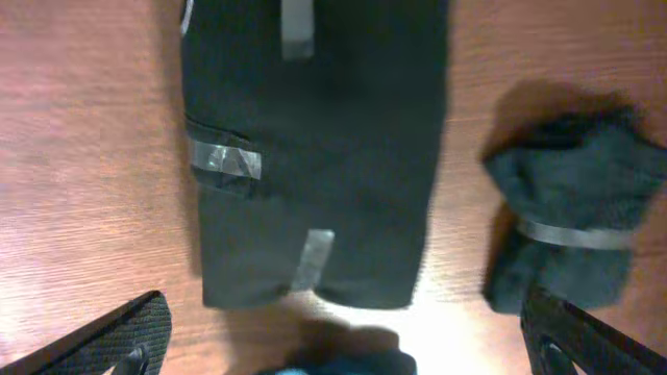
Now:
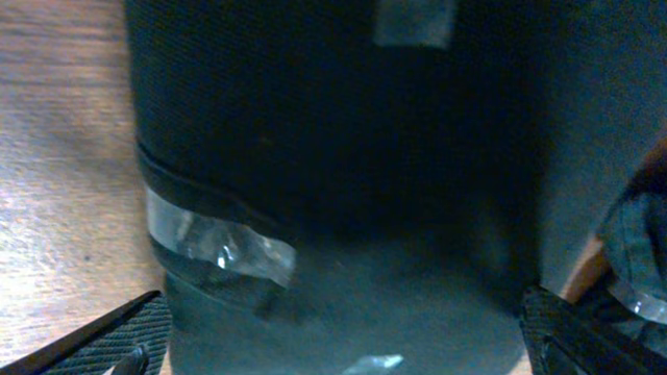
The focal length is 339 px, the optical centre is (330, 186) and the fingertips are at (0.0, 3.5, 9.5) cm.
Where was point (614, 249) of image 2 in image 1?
[504, 191]
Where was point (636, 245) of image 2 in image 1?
[512, 184]
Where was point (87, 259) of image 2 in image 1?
[149, 210]
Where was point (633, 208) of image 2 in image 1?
[506, 159]
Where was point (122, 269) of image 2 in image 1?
[170, 216]
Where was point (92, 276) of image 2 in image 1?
[152, 221]
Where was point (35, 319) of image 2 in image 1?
[117, 253]
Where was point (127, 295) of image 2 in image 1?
[172, 235]
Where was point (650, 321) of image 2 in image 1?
[545, 242]
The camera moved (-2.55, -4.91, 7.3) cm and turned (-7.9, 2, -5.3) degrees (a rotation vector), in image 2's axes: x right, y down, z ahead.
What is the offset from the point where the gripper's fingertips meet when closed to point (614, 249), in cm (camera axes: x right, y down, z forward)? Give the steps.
In image 1: (504, 191)
Lens distortion: small
Without the rotation = (504, 191) rotated by (7.9, -2, 5.3) degrees = (491, 160)
Shift in x = 491 − 614 = -123 px
Pixels from centre = 491 − 330 = 161 px
Depth = (focal length × move right − pixels from centre × move ahead) / shift = (339 × (-2.55) − 161 × 7.3) / (-123) = (-864.45 − 1175.3) / (-123) = -2039.75 / (-123) = 16.6 cm
Right of the camera ≈ 14.1 cm
Down from the camera ≈ 3.1 cm
Offset = (right, down, depth) − fingertips = (14.1, 3.1, 16.6) − (0.0, 3.5, 9.5) = (14.1, -0.4, 7.1) cm
Between the fingers? no
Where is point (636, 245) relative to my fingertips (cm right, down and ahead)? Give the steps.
In image 1: (512, 184)
Lens distortion: small
Without the rotation = (512, 184) rotated by (7.9, -2, 5.3) degrees = (500, 154)
Shift in x = 500 − 636 = -136 px
Pixels from centre = 500 − 330 = 170 px
Depth = (focal length × move right − pixels from centre × move ahead) / shift = (339 × (-2.55) − 170 × 7.3) / (-136) = (-864.45 − 1241) / (-136) = -2105.45 / (-136) = 15.5 cm
Right of the camera ≈ 14.2 cm
Down from the camera ≈ 2.7 cm
Offset = (right, down, depth) − fingertips = (14.2, 2.7, 15.5) − (0.0, 3.5, 9.5) = (14.2, -0.8, 6.0) cm
Between the fingers? no
